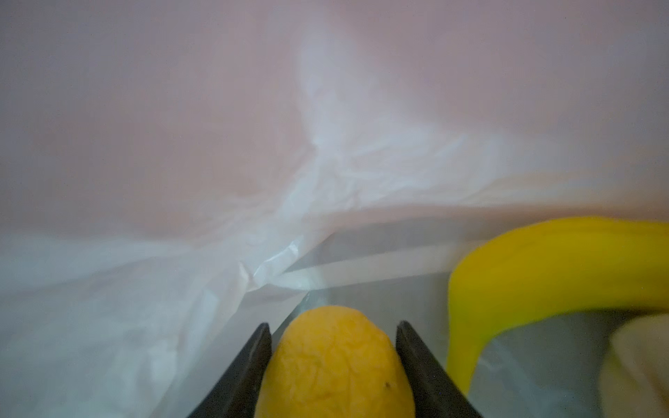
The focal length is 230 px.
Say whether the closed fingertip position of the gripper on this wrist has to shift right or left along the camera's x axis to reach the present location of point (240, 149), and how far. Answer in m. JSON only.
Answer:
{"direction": "left", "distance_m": 0.070}

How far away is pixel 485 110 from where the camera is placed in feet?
0.40

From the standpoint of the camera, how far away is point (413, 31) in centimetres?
14.3

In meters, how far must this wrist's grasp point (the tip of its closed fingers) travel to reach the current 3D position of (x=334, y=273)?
0.04

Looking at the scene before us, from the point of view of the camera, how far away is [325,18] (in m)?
0.17

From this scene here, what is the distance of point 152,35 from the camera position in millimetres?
255

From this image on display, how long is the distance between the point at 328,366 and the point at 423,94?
13.5 cm

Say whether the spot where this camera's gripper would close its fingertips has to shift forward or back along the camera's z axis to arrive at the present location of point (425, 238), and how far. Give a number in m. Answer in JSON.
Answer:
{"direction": "forward", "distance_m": 0.028}

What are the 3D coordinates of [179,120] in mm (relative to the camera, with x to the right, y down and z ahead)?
(-139, -73, 216)

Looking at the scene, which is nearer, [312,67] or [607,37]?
[607,37]

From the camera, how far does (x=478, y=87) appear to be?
0.12 meters

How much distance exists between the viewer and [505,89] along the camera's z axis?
0.12m

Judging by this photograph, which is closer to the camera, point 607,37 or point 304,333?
point 304,333

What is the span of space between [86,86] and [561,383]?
0.50m

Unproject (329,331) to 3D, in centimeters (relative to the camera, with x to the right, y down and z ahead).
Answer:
(0.0, 4.1, 8.1)

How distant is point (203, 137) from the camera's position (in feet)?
0.66

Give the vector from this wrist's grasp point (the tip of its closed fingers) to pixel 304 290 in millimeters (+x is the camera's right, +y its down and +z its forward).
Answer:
(-16, -2, 48)

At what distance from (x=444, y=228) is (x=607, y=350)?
7.2 cm

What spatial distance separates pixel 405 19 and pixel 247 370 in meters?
0.19

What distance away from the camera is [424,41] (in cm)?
14.0

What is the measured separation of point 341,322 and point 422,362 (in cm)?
2.8

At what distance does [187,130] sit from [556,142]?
0.26 meters

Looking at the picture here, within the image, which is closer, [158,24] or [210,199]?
[210,199]

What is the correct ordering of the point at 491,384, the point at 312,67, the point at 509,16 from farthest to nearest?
the point at 312,67 > the point at 509,16 > the point at 491,384

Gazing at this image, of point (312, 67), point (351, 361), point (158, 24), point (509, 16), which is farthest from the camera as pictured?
point (158, 24)

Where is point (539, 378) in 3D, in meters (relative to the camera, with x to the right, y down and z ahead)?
(0.088, 0.068, 0.099)

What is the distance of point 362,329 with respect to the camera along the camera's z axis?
0.08 m
